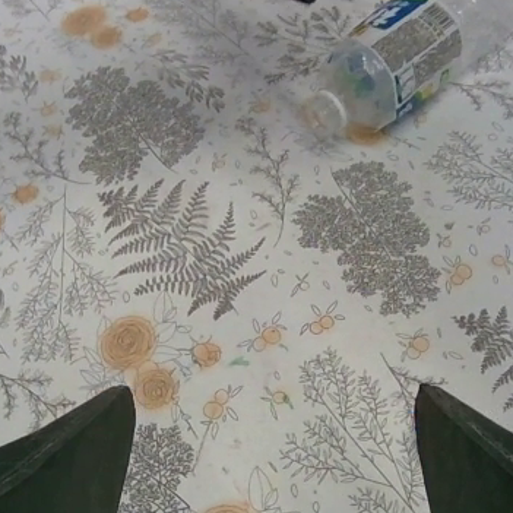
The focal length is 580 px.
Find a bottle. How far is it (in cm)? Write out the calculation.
Position in the image: (430, 34)
Endpoints: (383, 3), (445, 83)
Apparent size = √((445 - 383)² + (83 - 3)²) = 101 px
Actual size ≈ 7.4 cm
Distance from the camera = focal length × actual size / apparent size = 580 × 7.4 / 101 = 42.5 cm
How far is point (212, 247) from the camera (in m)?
0.413
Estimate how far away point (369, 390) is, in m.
0.349
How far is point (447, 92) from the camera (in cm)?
44.7
